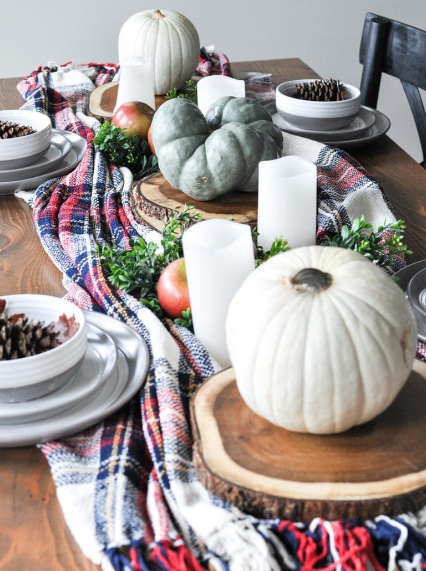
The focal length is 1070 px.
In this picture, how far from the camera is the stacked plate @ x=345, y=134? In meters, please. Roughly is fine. 1.9m
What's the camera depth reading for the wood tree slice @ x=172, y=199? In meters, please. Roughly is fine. 1.6m
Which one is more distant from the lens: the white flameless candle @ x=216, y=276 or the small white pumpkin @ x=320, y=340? the white flameless candle
